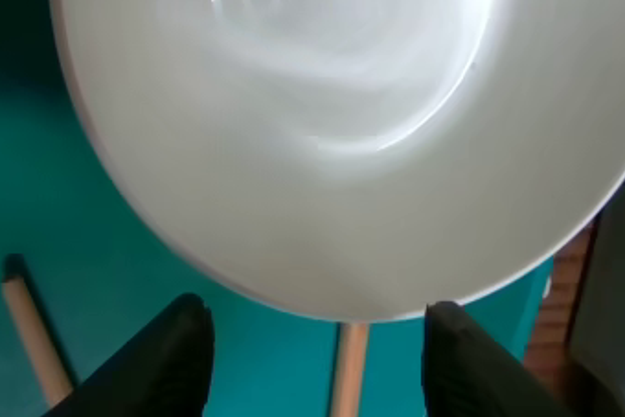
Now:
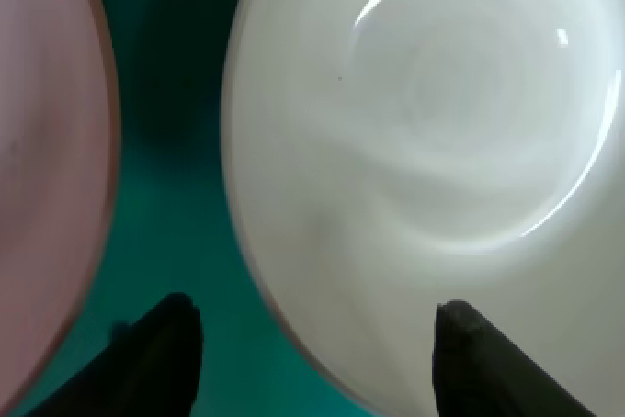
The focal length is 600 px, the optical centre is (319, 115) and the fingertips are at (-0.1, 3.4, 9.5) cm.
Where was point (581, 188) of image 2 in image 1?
[467, 77]
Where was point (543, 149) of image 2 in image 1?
[427, 42]
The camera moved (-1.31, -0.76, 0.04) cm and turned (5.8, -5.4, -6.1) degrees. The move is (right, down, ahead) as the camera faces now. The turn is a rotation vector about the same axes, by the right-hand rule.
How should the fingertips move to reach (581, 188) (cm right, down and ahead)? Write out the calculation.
In image 1: (467, 77)
Lens distortion: small
With the camera's turn undone = (467, 77) rotated by (-5.8, 5.4, 6.1) degrees = (529, 157)
Shift in x = 529 - 581 = -52 px
Pixels from centre = 529 - 319 = 210 px
Depth = (focal length * move right - pixels from centre * move ahead) / shift = (600 * (-1.31) - 210 * 0.04) / (-52) = (-786 - 8.4) / (-52) = -794.4 / (-52) = 15.3 cm
Right of the camera = (x - centre x) * depth / focal length = (581 - 319) * 15.3 / 600 = 6.7 cm
Down from the camera = (y - centre y) * depth / focal length = (188 - 115) * 15.3 / 600 = 1.9 cm
From the fingertips = (right, down, depth) - fingertips = (6.7, 1.9, 15.3) - (-0.1, 3.4, 9.5) = (6.8, -1.5, 5.8) cm
If I closed now, would that point be between the fingertips? no
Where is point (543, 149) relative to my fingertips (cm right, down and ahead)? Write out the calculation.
In image 1: (427, 42)
Lens distortion: small
With the camera's turn undone = (427, 42) rotated by (-5.8, 5.4, 6.1) degrees = (490, 117)
Shift in x = 490 - 543 = -53 px
Pixels from centre = 490 - 319 = 171 px
Depth = (focal length * move right - pixels from centre * move ahead) / shift = (600 * (-1.31) - 171 * 0.04) / (-53) = (-786 - 6.84) / (-53) = -792.84 / (-53) = 15.0 cm
Right of the camera = (x - centre x) * depth / focal length = (543 - 319) * 15.0 / 600 = 5.6 cm
Down from the camera = (y - centre y) * depth / focal length = (149 - 115) * 15.0 / 600 = 0.8 cm
From the fingertips = (right, down, depth) - fingertips = (5.6, 0.8, 15.0) - (-0.1, 3.4, 9.5) = (5.7, -2.6, 5.5) cm
If I closed now, would that point be between the fingertips? no
